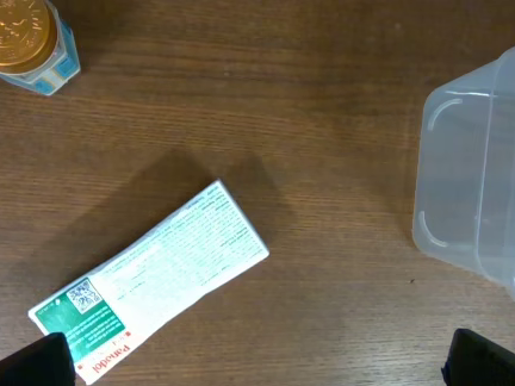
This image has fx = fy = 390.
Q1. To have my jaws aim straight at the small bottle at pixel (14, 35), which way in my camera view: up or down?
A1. up

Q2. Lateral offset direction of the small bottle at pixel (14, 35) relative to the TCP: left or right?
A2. left

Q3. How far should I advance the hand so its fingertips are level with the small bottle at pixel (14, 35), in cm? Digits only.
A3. 10.9

